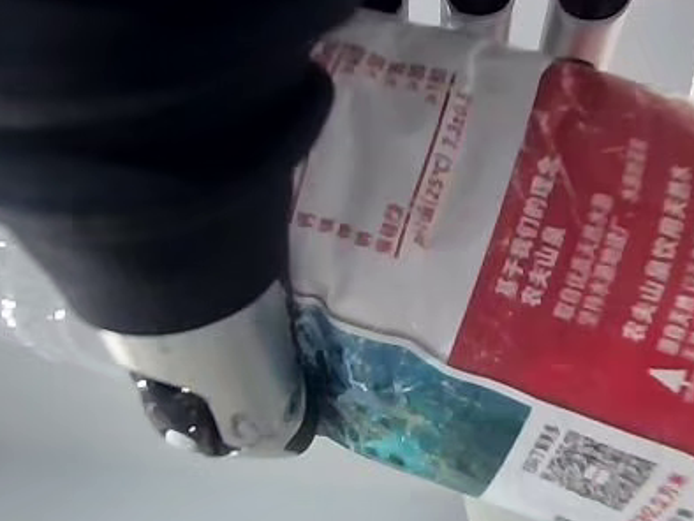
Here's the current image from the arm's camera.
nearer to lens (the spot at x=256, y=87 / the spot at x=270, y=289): the spot at x=256, y=87
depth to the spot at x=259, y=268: 7.1 cm
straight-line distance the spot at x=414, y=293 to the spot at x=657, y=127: 4.7 cm
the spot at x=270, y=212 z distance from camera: 6.8 cm
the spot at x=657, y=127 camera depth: 7.9 cm
